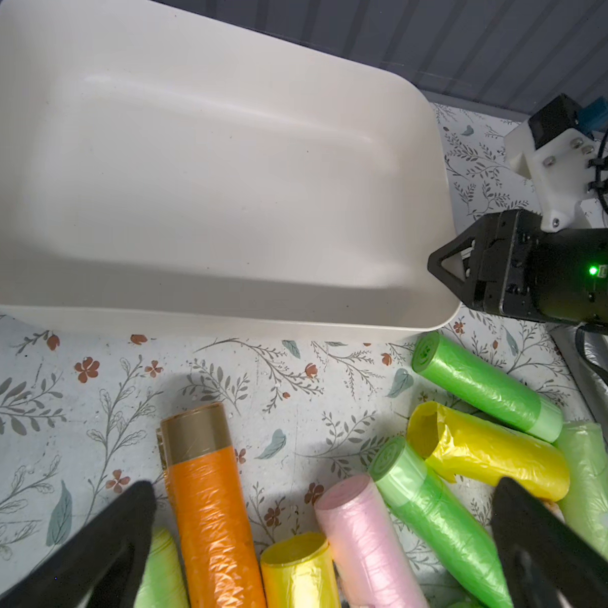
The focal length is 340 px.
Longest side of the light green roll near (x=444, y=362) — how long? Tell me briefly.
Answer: About 6.0 inches.
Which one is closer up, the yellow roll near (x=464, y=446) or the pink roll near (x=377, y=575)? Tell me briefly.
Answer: The pink roll, by the look of it.
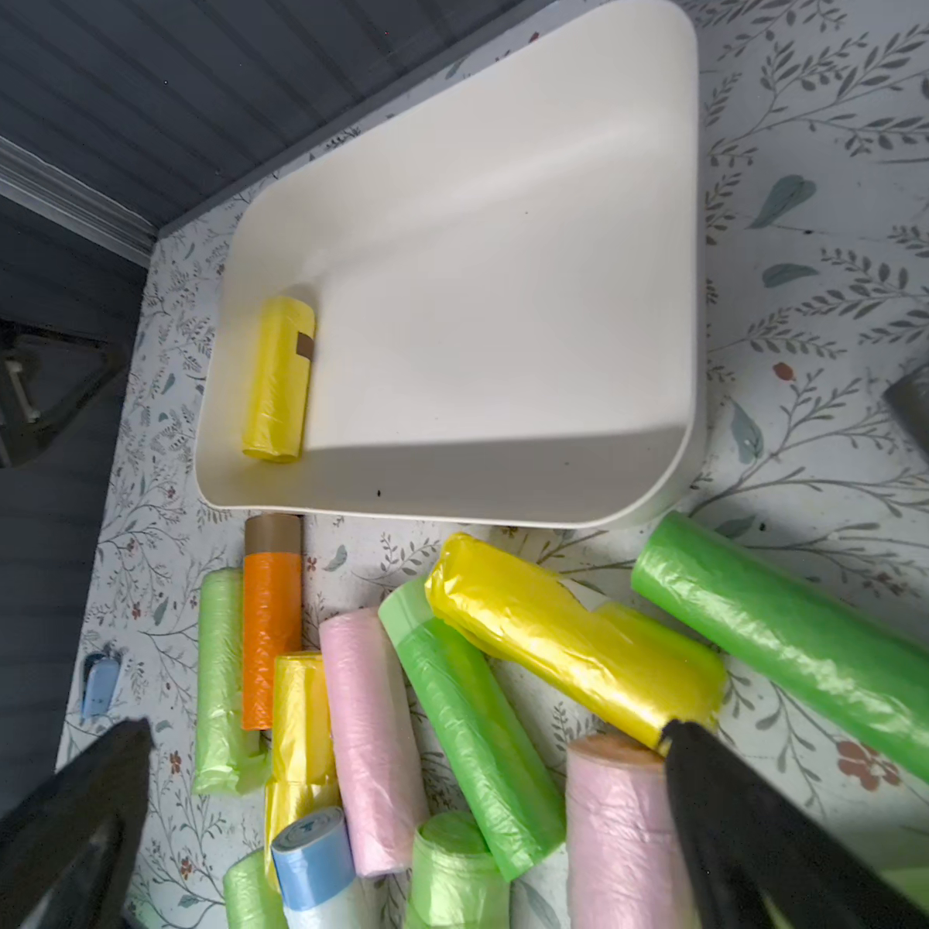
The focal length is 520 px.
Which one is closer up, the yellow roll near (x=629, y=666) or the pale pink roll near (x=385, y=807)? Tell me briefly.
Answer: The yellow roll, by the look of it.
